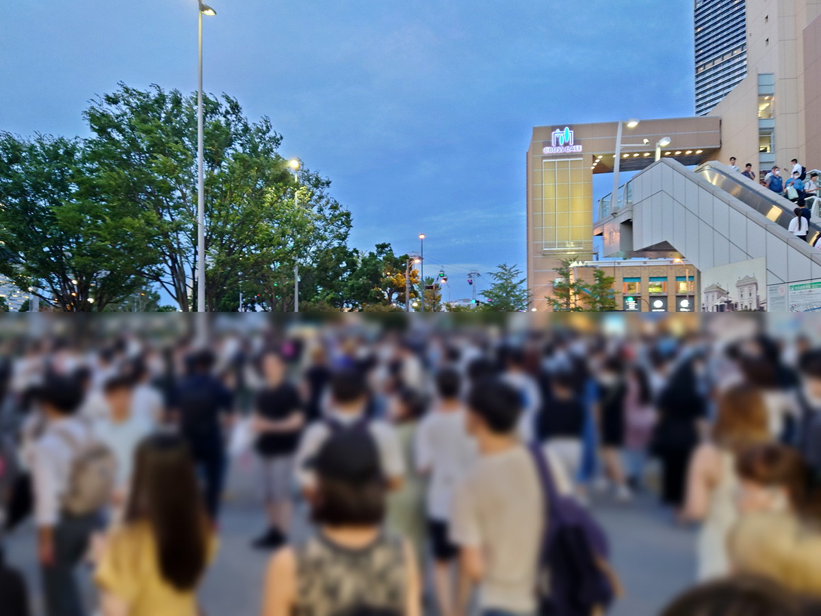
When sizing up the white t-shirt @ (443,457) and the backpack @ (87,476), the larger one is the white t-shirt.
Width-wise, the backpack @ (87,476) comes in at 0.31 m.
The distance between the lens and the backpack @ (87,476) is 3.93 m.
